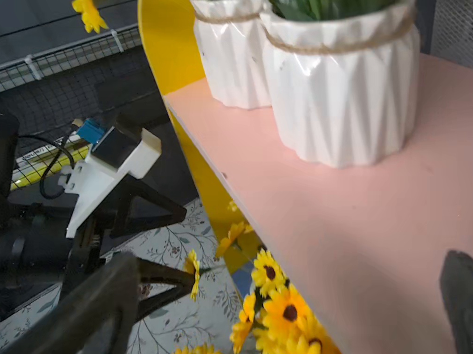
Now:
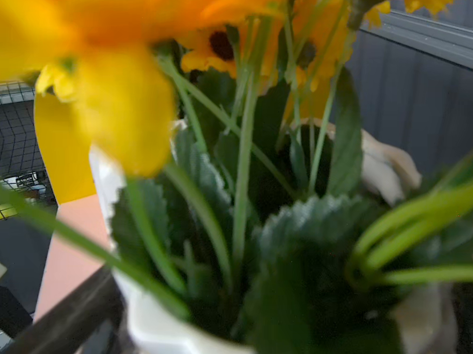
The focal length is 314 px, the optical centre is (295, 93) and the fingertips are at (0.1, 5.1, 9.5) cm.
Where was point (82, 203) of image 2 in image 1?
[190, 89]
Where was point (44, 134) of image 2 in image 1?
[150, 44]
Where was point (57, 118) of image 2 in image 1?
[166, 29]
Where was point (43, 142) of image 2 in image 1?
[146, 54]
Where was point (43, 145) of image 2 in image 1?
[147, 56]
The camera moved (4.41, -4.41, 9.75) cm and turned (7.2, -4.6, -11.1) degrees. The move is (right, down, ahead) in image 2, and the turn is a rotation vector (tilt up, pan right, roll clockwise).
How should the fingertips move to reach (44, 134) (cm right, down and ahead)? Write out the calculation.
Same point in image 1: (150, 44)
Lens distortion: small
Corrected for the turn = (150, 44) rotated by (-7.2, 4.6, 11.1) degrees = (189, 61)
Parallax in x = 189 - 44 = 145 px
Pixels from centre = 189 - 295 = -106 px
Depth = (focal length * move right - pixels from centre * move ahead) / parallax = (314 * 4.41 - (-106) * 9.75) / 145 = (1384.74 - (-1033.5)) / 145 = 2418.24 / 145 = 16.7 cm
Right of the camera = (x - centre x) * depth / focal length = (44 - 295) * 16.7 / 314 = -13.3 cm
Down from the camera = (y - centre y) * depth / focal length = (134 - 93) * 16.7 / 314 = 2.2 cm
Offset = (right, down, depth) - fingertips = (-13.3, 2.2, 16.7) - (0.1, 5.1, 9.5) = (-13.4, -2.9, 7.2) cm
Between the fingers? no
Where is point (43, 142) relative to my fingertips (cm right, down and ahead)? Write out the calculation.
Same point in image 1: (146, 54)
Lens distortion: small
Corrected for the turn = (146, 54) rotated by (-7.2, 4.6, 11.1) degrees = (183, 70)
Parallax in x = 183 - 43 = 140 px
Pixels from centre = 183 - 295 = -112 px
Depth = (focal length * move right - pixels from centre * move ahead) / parallax = (314 * 4.41 - (-112) * 9.75) / 140 = (1384.74 - (-1092)) / 140 = 2476.74 / 140 = 17.7 cm
Right of the camera = (x - centre x) * depth / focal length = (43 - 295) * 17.7 / 314 = -14.2 cm
Down from the camera = (y - centre y) * depth / focal length = (142 - 93) * 17.7 / 314 = 2.8 cm
Offset = (right, down, depth) - fingertips = (-14.2, 2.8, 17.7) - (0.1, 5.1, 9.5) = (-14.3, -2.3, 8.2) cm
Between the fingers? no
